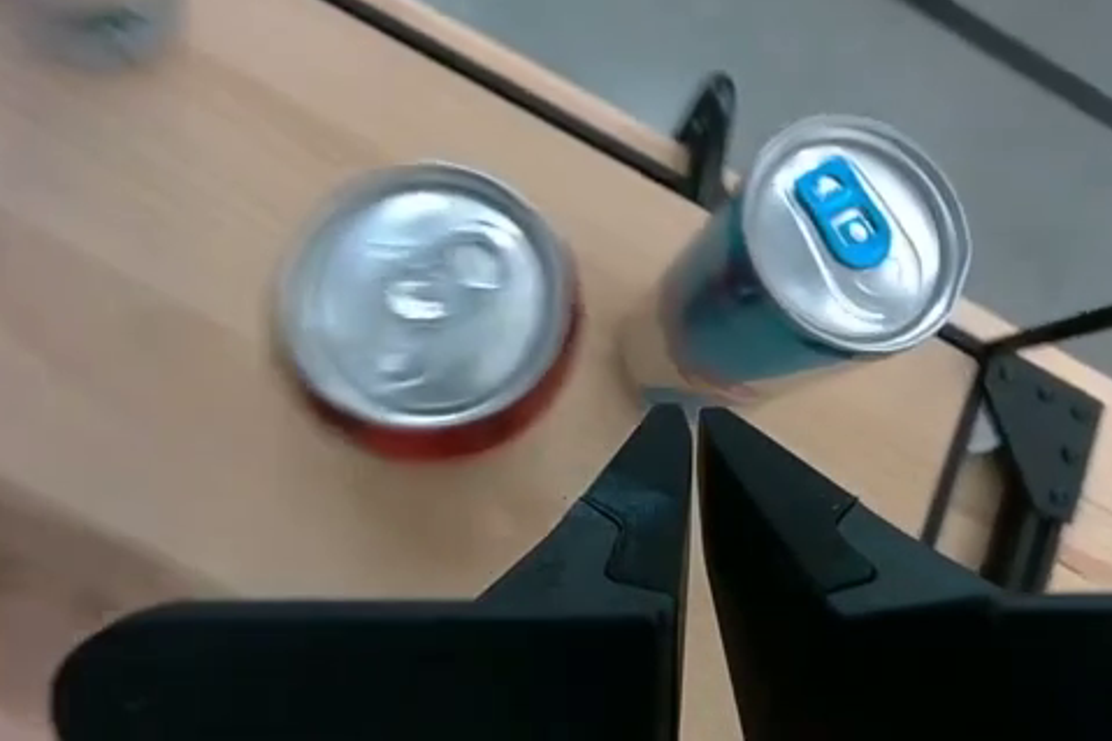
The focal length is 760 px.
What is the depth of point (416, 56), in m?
0.29
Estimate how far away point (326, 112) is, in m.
0.28
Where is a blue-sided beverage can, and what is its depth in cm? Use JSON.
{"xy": [813, 284], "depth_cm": 15.4}
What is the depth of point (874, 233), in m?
0.16
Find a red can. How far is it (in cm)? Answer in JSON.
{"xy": [432, 307], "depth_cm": 14.7}
